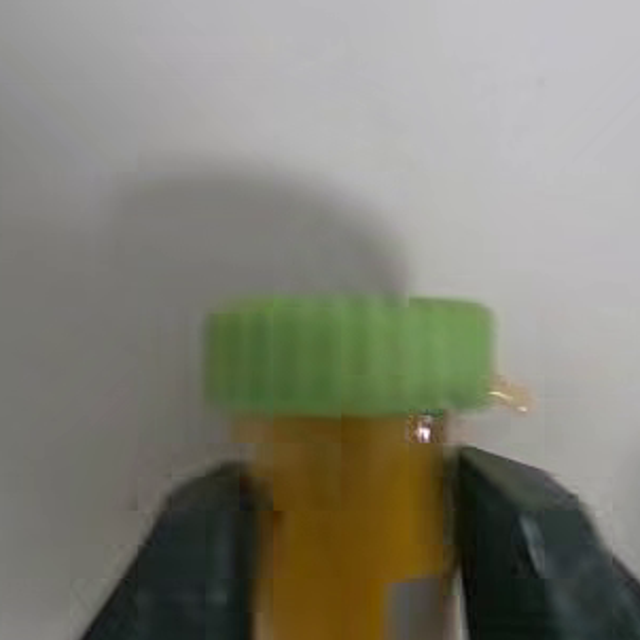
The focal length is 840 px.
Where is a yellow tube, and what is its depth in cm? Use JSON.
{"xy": [350, 488], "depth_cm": 9.6}
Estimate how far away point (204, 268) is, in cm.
10.7
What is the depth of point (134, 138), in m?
0.108
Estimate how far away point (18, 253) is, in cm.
10.8
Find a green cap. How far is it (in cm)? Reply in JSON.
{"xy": [285, 354], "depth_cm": 9.3}
